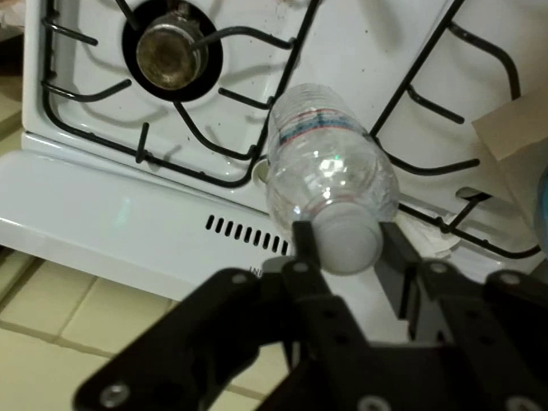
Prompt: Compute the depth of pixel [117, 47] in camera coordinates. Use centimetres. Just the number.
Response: 41.5

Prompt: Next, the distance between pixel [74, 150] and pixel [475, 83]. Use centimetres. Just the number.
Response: 41.2

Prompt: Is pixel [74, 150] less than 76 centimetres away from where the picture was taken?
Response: Yep.

